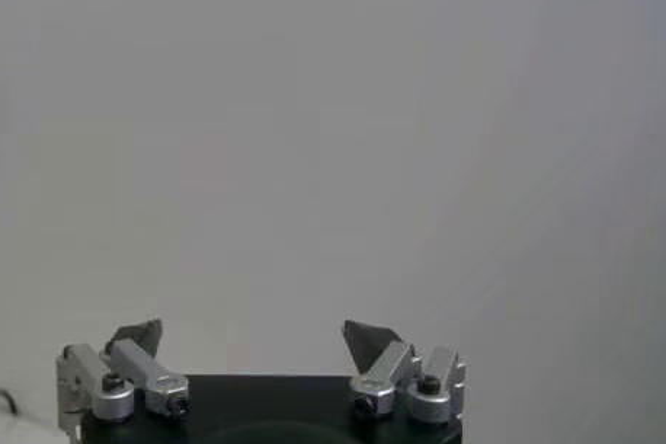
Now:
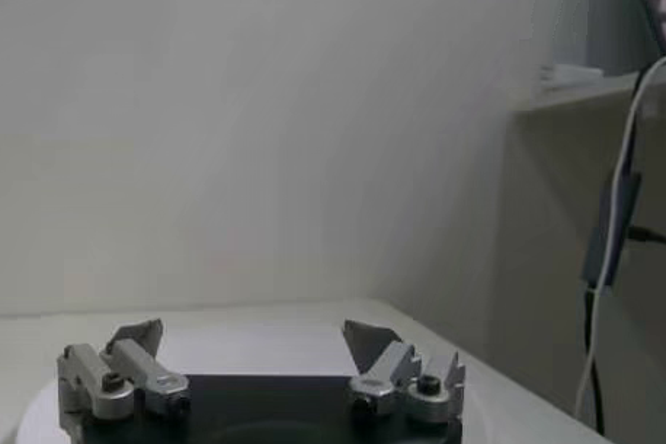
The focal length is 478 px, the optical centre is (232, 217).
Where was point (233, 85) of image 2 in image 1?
[398, 242]
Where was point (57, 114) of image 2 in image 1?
[174, 231]
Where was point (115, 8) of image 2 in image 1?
[264, 120]
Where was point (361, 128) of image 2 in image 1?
[593, 346]
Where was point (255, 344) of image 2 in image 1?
out of view
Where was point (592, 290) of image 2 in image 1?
out of view
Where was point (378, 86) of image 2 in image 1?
[642, 289]
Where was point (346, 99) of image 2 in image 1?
[576, 297]
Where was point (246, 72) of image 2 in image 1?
[421, 228]
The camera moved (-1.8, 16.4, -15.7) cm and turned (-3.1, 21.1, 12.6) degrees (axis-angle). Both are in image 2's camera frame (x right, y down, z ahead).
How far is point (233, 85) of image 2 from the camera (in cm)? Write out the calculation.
Match in image 1: (398, 242)
Lens distortion: small
Corrected for the turn = (398, 242) rotated by (3.1, -21.1, -12.6) degrees = (216, 199)
Parallax in y = 199 - 85 = 114 px
Pixels from centre = 199 - 217 = -18 px
Depth = (focal length × move down - pixels from centre × move ahead) / parallax = (478 × 16.4 - (-18) × (-15.7)) / 114 = (7839.2 - 282.6) / 114 = 7556.6 / 114 = 66.3 cm
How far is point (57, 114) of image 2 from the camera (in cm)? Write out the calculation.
Match in image 1: (174, 231)
Lens distortion: small
Corrected for the turn = (174, 231) rotated by (3.1, -21.1, -12.6) degrees = (-18, 240)
Parallax in y = 240 - 114 = 126 px
Pixels from centre = 240 - 217 = 23 px
Depth = (focal length × move down - pixels from centre × move ahead) / parallax = (478 × 16.4 - 23 × (-15.7)) / 126 = (7839.2 - (-361.1)) / 126 = 8200.3 / 126 = 65.1 cm
